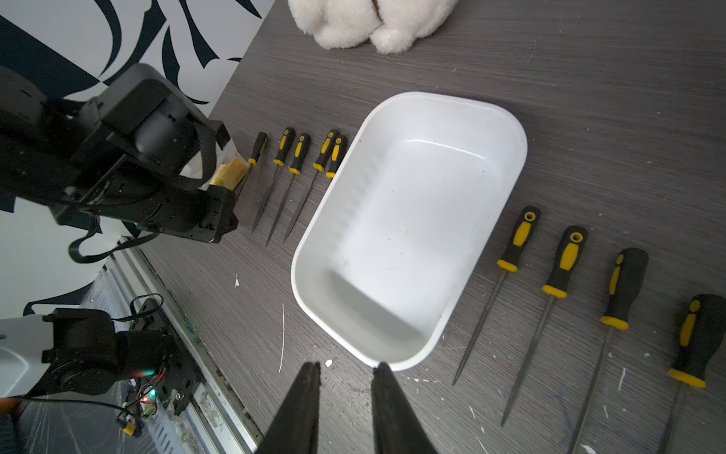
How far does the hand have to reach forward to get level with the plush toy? Roughly 368 millimeters ahead of the tips.
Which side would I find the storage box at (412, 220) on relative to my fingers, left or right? Right, that's it.
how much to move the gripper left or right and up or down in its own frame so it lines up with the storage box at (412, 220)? Shift 71 millimeters to the right and 36 millimeters down.
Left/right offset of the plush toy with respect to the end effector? Roughly 24 millimeters to the right.
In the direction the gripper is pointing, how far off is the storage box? 206 millimeters forward.
